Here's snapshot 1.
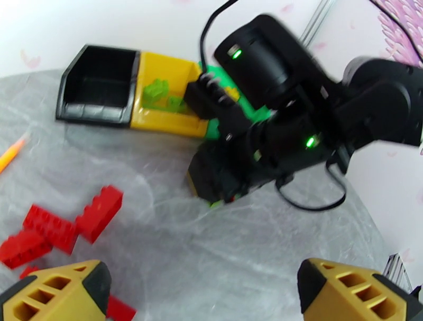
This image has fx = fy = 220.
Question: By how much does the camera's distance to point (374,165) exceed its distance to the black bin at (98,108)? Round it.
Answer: The depth gap between the black bin at (98,108) and the farther point (374,165) is 0.20m.

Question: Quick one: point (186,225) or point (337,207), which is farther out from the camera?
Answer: For point (337,207) versus point (186,225), the deeper object is point (337,207).

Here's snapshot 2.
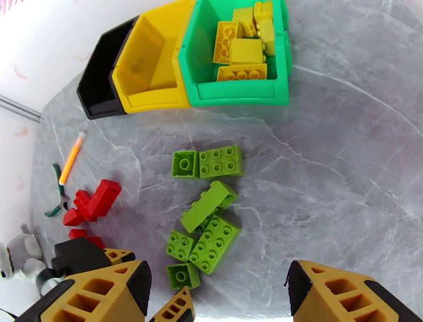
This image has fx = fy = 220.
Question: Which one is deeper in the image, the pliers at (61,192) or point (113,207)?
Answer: In terms of distance to the camera, between point (113,207) and the pliers at (61,192) the larger belongs to the pliers at (61,192).

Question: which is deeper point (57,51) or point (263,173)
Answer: Between point (57,51) and point (263,173), the object deeper in the scene is point (57,51).

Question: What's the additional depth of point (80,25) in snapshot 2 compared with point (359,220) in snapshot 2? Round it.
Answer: The camera's distance to point (80,25) in snapshot 2 is greater than its distance to point (359,220) in snapshot 2 by 0.17m.

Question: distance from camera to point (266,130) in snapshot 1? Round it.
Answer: The distance between the lens and point (266,130) in snapshot 1 is 0.19m.

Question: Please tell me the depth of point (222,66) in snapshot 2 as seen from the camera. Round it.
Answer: Measured from the camera, point (222,66) in snapshot 2 is 0.27m away.

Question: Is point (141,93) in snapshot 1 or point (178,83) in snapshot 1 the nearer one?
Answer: Of point (141,93) in snapshot 1 and point (178,83) in snapshot 1, nearest the camera position is point (141,93) in snapshot 1.

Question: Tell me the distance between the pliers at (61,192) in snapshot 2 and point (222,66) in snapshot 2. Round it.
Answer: Between the pliers at (61,192) in snapshot 2 and point (222,66) in snapshot 2, the distance is 0.43m.

